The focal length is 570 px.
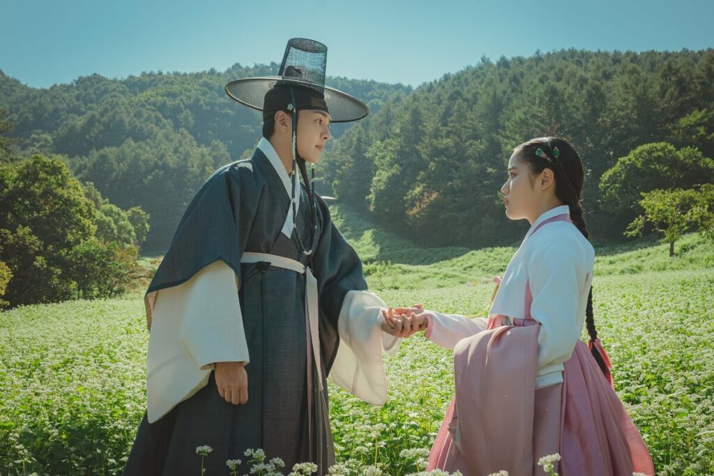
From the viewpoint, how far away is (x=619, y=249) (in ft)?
56.6

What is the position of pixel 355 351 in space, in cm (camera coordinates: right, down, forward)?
(-1, 49, 247)

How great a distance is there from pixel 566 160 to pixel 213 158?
47.7 m

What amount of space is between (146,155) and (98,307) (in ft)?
91.8

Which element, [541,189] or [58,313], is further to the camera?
[58,313]

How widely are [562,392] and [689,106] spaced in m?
16.6

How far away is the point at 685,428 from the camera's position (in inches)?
101

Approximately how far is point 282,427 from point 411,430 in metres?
1.27

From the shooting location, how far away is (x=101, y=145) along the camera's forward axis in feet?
98.9

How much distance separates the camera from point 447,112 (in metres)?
40.7

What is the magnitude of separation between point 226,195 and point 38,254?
8662mm

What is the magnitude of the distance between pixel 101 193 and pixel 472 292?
24.6 meters

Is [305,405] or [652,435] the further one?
[652,435]

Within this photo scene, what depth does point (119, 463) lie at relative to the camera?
300cm

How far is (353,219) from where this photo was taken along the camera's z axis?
41.0m

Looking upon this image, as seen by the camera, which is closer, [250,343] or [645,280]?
[250,343]

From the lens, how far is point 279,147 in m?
2.33

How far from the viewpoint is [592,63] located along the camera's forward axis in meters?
32.2

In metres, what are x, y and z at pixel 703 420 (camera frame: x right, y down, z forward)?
(1.47, 0.77, 2.41)

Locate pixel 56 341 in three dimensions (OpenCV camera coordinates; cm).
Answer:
(-333, 114, 629)

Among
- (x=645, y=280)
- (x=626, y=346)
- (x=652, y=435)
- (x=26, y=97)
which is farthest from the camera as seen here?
(x=26, y=97)

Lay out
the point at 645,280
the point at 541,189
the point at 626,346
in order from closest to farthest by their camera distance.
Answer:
the point at 541,189 → the point at 626,346 → the point at 645,280

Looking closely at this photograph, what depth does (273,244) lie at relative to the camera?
217 cm
